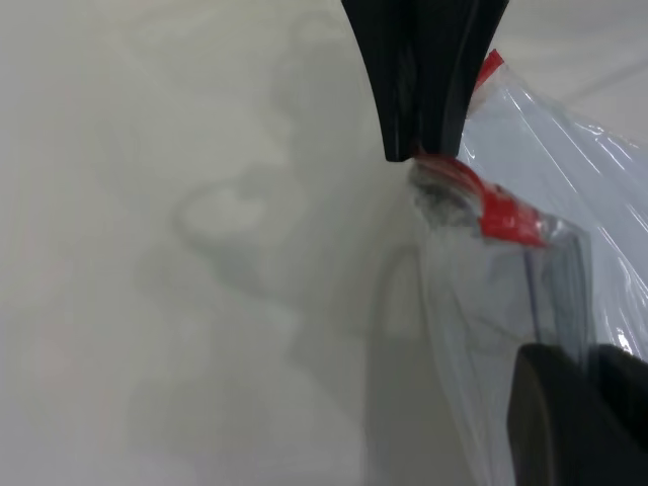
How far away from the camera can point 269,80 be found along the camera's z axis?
396 millimetres

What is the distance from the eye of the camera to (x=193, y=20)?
42.7 centimetres

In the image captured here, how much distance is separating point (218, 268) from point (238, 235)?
0.074 ft

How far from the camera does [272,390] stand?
0.28 metres

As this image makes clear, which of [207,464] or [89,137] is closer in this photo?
[207,464]

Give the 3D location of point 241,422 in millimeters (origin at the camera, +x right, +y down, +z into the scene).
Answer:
(-39, 76, 275)

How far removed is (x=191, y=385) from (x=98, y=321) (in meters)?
0.06

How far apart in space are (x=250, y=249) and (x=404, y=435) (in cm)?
12.3

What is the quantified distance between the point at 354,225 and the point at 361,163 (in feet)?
0.14

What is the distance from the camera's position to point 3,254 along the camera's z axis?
32.4cm

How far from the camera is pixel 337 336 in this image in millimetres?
298

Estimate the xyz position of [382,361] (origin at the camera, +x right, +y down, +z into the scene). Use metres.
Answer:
(0.024, 0.052, 0.290)

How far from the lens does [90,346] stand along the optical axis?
297 millimetres

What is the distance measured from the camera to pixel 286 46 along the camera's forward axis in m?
0.41

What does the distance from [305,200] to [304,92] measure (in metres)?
0.09

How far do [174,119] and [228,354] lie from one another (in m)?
0.16

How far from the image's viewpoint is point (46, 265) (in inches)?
12.65

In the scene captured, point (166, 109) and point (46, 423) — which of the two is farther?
point (166, 109)

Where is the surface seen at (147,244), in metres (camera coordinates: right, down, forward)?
(-0.097, -0.003, 0.329)

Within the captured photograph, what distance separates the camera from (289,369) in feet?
0.95
